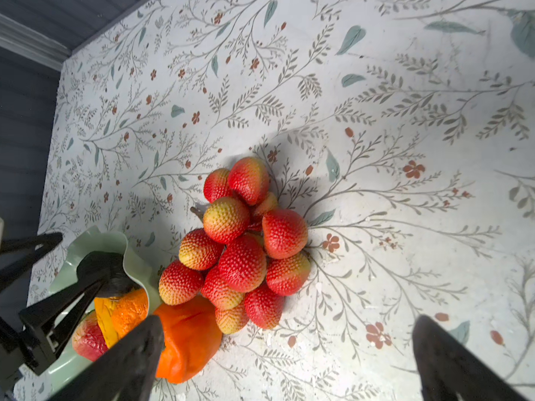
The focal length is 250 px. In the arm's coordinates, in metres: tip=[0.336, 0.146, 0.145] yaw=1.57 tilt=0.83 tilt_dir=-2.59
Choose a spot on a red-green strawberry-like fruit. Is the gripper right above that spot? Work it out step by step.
Red-green strawberry-like fruit: at (283, 223)
Going straight down, the gripper lands at: (368, 282)
Gap right in the image ≈ -0.051 m
Gap up in the image ≈ 0.044 m
Image right, in the arm's axes = (cos(yaw), sin(yaw)) = (cos(1.57), sin(1.57)) = (0.001, 1.000)
Image up, in the arm's axes = (-sin(yaw), cos(yaw)) = (-1.000, 0.001)
Move = gap right × image right + gap up × image up = -0.051 × (0.001, 1.000) + 0.044 × (-1.000, 0.001) = (-0.044, -0.051) m
Goal = tip + move = (0.336, 0.146) + (-0.044, -0.051) = (0.292, 0.095) m
Distance to move = √((-0.044)² + (-0.051)²) = 0.067 m
Lined up (within 0.02 m)? 0.067 ≥ 0.02, so no
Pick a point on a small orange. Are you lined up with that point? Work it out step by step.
Small orange: at (133, 306)
Going straight down, the gripper lands at: (368, 282)
Gap right in the image ≈ -0.240 m
Gap up in the image ≈ -0.032 m
Image right, in the arm's axes = (cos(yaw), sin(yaw)) = (cos(1.57), sin(1.57)) = (0.001, 1.000)
Image up, in the arm's axes = (-sin(yaw), cos(yaw)) = (-1.000, 0.001)
Move = gap right × image right + gap up × image up = -0.240 × (0.001, 1.000) + (-0.032) × (-1.000, 0.001) = (0.032, -0.240) m
Goal = tip + move = (0.336, 0.146) + (0.032, -0.240) = (0.368, -0.094) m
Distance to move = √(0.032² + (-0.240)²) = 0.242 m
Lined up (within 0.02 m)? 0.242 ≥ 0.02, so no
